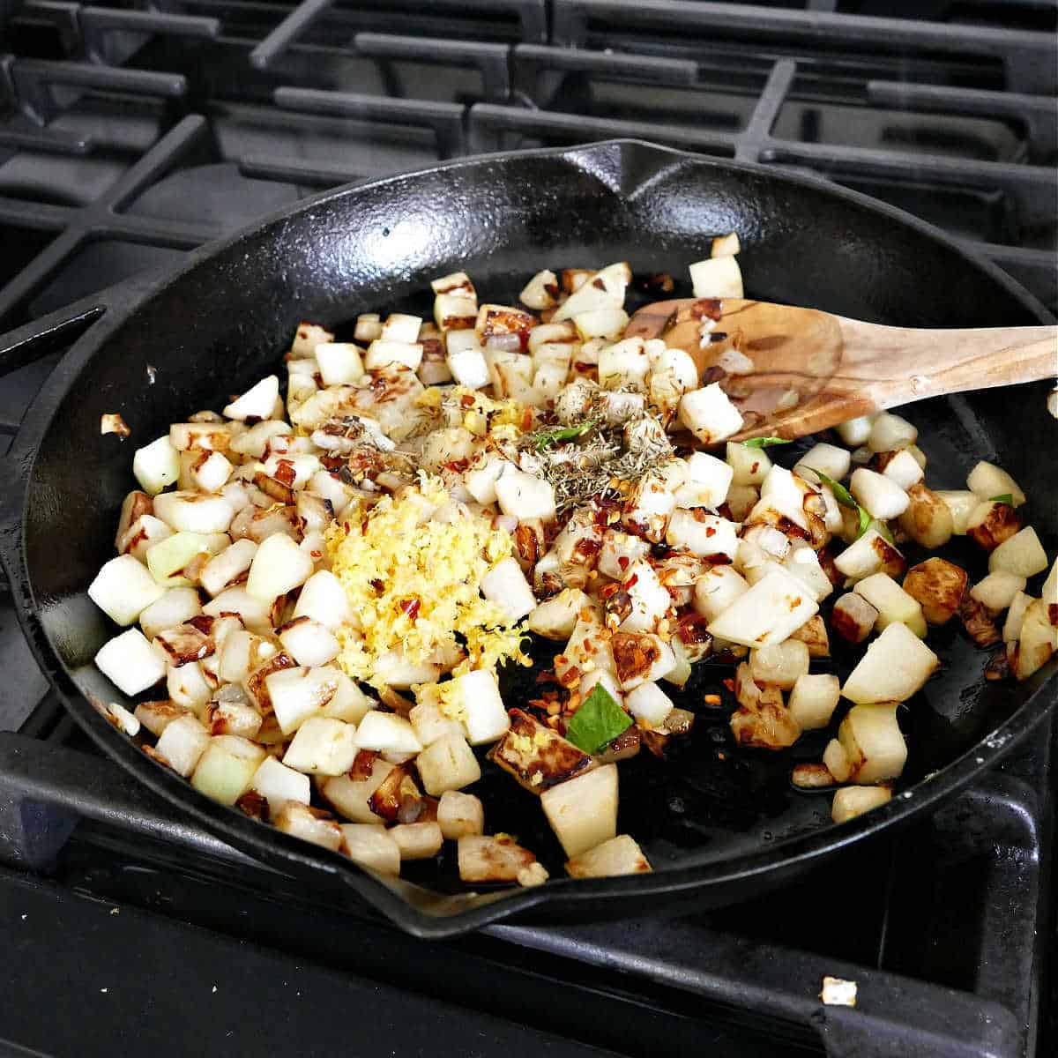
Query: Grasp planning: width of the white diced vegetable at (766, 612)?
A) 3.1 cm
B) 1.8 cm
Result: B)
Query: What's the z-distance of the browned vegetable cube at (536, 755) from the camera?
A) 154.1 cm
B) 289.5 cm
C) 82.0 cm
D) 43.7 cm
Result: D)
Query: Based on this photo, what's the distance between the browned vegetable cube at (536, 755) and the lemon zest pile at (422, 577)?
A) 12.0 cm
B) 6.1 cm
Result: B)
Query: Find the true width of the browned vegetable cube at (536, 755).
A) 4.8 cm
B) 2.9 cm
C) 1.7 cm
Result: C)
